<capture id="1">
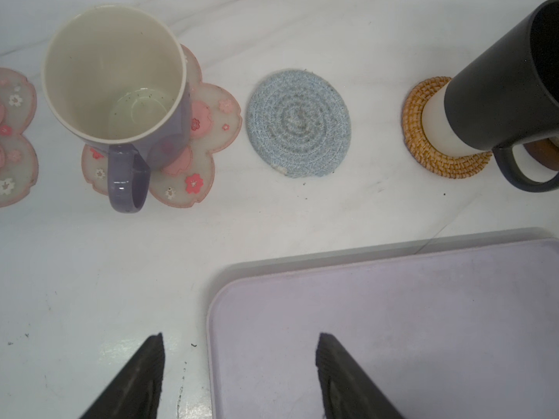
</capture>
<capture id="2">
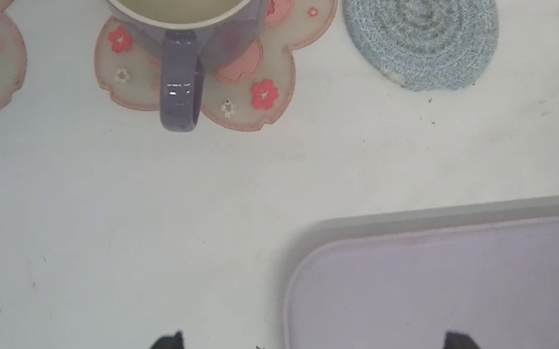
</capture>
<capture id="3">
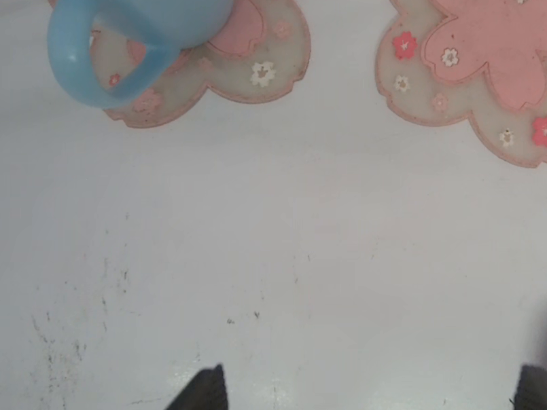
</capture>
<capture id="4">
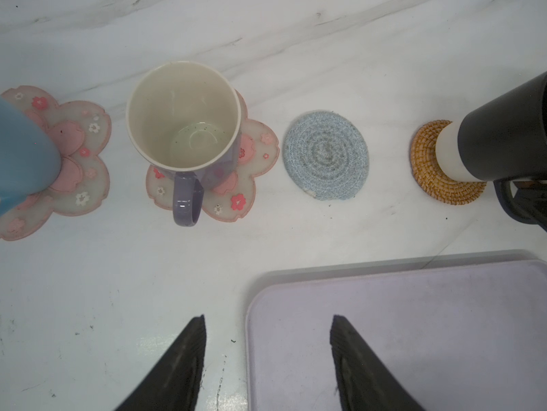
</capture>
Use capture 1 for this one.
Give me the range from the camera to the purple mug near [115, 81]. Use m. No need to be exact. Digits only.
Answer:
0.20
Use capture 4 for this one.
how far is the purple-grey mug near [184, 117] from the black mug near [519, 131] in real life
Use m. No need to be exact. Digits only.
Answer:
0.30
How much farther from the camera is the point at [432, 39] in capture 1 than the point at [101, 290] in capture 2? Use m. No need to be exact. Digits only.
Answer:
0.05
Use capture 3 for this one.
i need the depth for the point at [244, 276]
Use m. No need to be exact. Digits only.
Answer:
0.25
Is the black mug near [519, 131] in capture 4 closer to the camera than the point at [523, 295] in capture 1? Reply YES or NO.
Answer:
YES.
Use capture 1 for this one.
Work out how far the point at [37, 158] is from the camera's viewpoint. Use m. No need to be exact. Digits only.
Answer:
0.20
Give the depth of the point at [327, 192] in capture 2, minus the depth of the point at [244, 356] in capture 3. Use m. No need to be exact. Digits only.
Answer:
0.04
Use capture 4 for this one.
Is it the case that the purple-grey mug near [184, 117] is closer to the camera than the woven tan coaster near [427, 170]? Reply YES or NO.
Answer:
YES.
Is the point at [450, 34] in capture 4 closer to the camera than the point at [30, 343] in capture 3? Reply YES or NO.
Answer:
NO.
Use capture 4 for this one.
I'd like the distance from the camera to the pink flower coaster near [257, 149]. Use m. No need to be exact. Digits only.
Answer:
0.27
